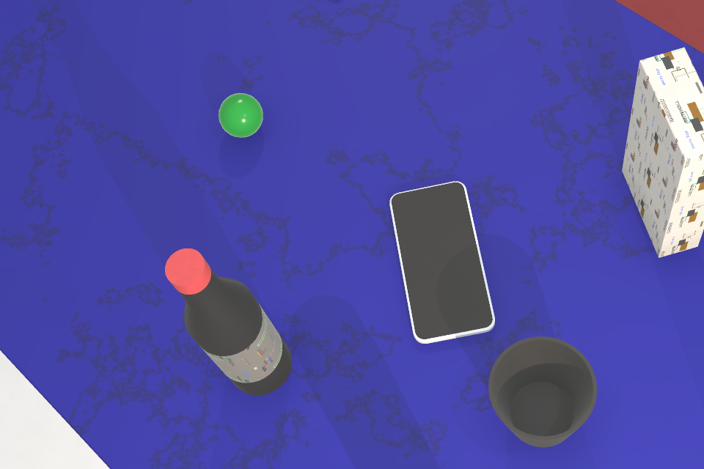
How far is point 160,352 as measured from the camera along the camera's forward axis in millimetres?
978

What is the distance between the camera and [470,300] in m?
0.941

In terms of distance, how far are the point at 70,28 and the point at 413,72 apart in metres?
0.400

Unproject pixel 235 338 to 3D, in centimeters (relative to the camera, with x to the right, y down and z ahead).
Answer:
(-9.3, 8.3, 81.8)

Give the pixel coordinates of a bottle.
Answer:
[229,325]

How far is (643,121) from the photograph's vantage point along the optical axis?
2.806 ft

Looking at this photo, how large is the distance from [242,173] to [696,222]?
442 millimetres

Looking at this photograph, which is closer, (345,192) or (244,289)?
(244,289)

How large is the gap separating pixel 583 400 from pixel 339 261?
0.884ft

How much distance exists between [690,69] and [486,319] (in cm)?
28.1

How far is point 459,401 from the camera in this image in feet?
2.990

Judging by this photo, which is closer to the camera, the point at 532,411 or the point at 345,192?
the point at 532,411

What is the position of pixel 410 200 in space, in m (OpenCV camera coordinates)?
(0.056, -0.033, 0.994)

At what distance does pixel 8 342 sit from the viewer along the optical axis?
39.68 inches

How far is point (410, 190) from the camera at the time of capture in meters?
0.999

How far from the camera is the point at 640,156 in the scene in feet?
2.944

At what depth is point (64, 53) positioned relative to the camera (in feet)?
3.775

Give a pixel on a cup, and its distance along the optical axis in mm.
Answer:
(543, 390), 900 mm
